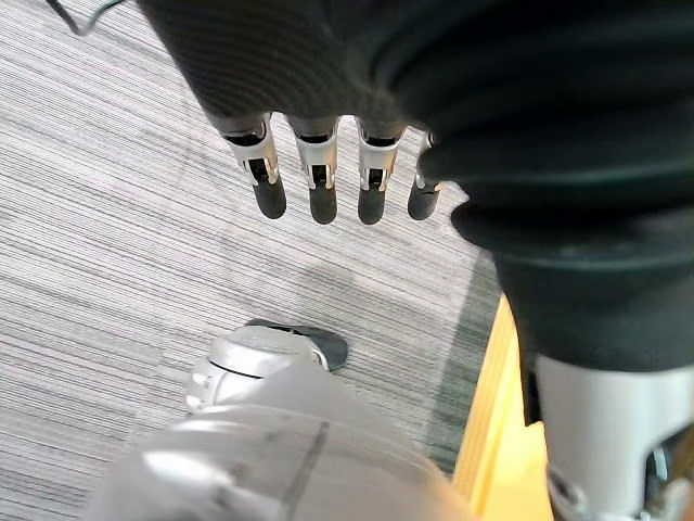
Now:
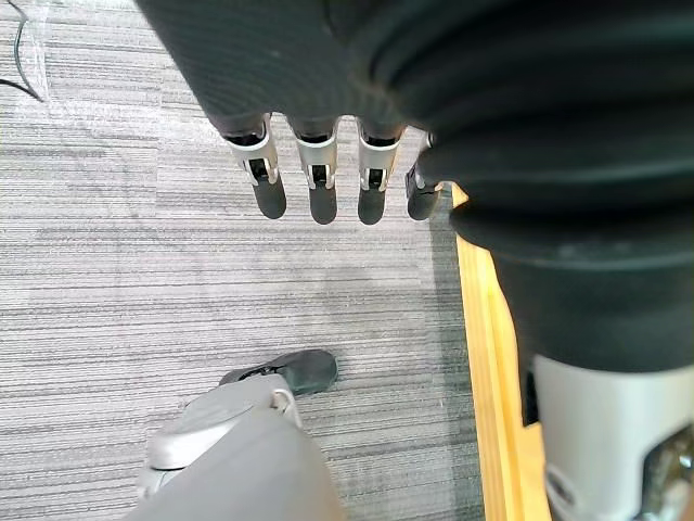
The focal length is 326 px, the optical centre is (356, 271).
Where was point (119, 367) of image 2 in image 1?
[167, 277]
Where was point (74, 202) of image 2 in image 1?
[184, 119]
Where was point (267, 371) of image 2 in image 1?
[293, 332]
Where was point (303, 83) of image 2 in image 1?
on the gripper
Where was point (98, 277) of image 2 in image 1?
[179, 192]
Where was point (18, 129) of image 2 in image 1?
hidden
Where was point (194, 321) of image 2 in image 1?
[244, 264]
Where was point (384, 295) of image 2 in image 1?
[412, 310]
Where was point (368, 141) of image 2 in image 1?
on the gripper
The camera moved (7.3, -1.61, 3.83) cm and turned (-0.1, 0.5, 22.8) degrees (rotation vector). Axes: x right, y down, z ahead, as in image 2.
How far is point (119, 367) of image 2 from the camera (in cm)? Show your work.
In image 1: (167, 277)
Lens distortion: small
Without the rotation = (167, 277) rotated by (0.1, -0.5, -22.8) degrees = (180, 350)
Parallax in x = 180 − 119 = 61 px
Pixels from centre = 180 − 356 = -176 px
Depth = (focal length × move right − pixels from centre × move ahead) ÷ parallax = (326 × 7.3 − (-176) × 3.83) ÷ 61 = (2379.8 − (-674.08)) ÷ 61 = 3053.88 ÷ 61 = 50.1 cm
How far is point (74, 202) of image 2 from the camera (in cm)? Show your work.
In image 1: (184, 119)
Lens distortion: small
Without the rotation = (184, 119) rotated by (0.1, -0.5, -22.8) degrees = (134, 197)
Parallax in x = 134 − 74 = 60 px
Pixels from centre = 134 − 356 = -222 px
Depth = (focal length × move right − pixels from centre × move ahead) ÷ parallax = (326 × 7.3 − (-222) × 3.83) ÷ 60 = (2379.8 − (-850.26)) ÷ 60 = 3230.06 ÷ 60 = 53.8 cm
